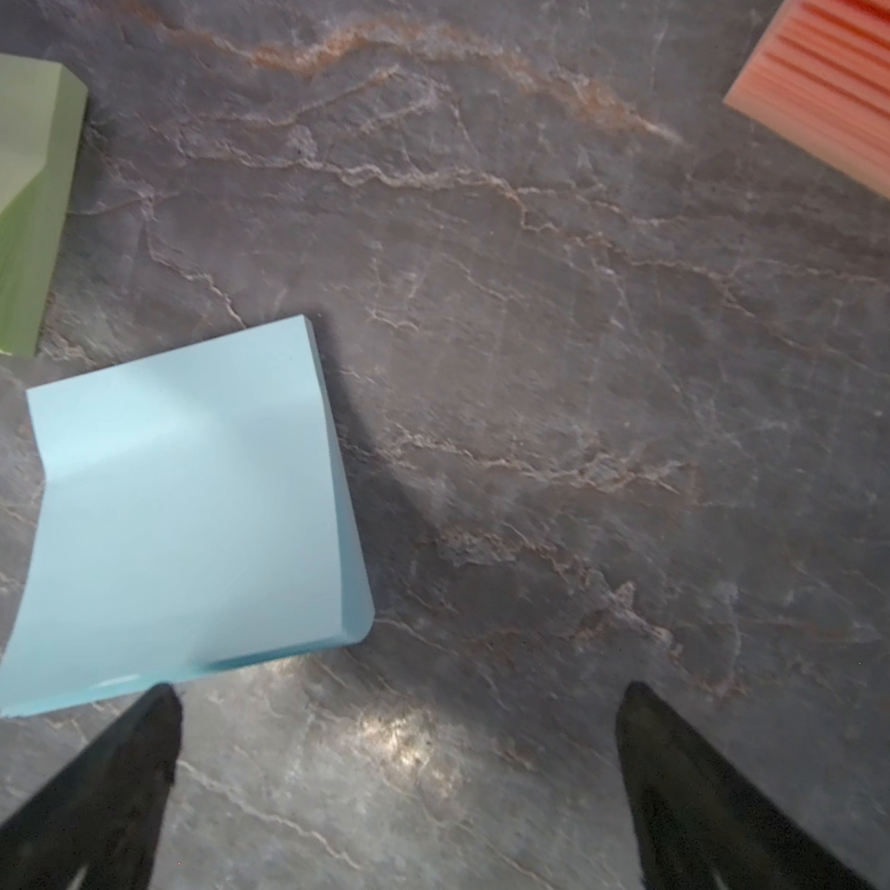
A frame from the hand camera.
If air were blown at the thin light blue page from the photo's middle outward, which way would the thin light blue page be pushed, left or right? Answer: left
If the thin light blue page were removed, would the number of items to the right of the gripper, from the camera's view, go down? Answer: no
